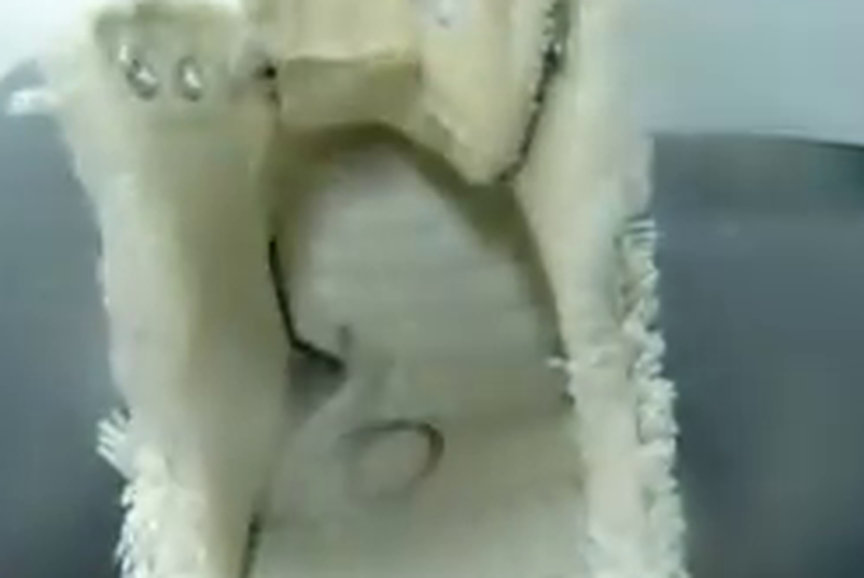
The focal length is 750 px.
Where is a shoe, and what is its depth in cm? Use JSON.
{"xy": [365, 176], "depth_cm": 16.0}
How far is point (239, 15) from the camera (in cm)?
14.7
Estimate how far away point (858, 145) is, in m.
0.35
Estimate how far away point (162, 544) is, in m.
0.08
